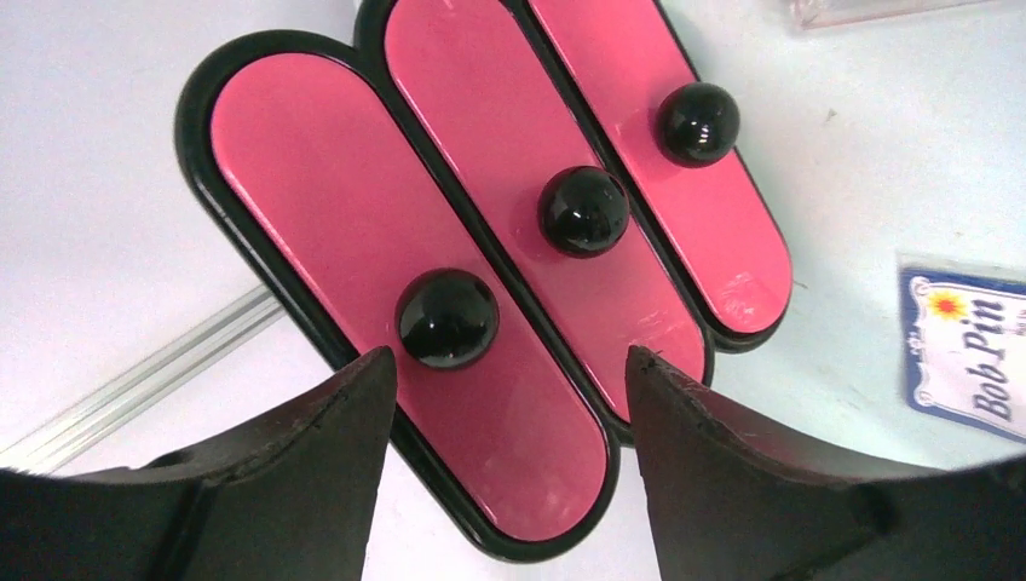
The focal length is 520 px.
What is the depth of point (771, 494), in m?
0.07
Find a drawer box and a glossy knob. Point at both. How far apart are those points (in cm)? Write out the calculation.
Drawer box: pixel (315, 157), depth: about 15.0 cm
Glossy knob: pixel (447, 317), depth: about 14.8 cm
Offset across the image: about 6.0 cm
Depth offset = 15.0 - 14.8 = 0.2 cm
Total distance = sqrt(offset across the image^2 + depth offset^2) = sqrt(6.0^2 + 0.2^2) = 6.0 cm
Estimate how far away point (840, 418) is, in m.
0.28
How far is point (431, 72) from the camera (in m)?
0.17
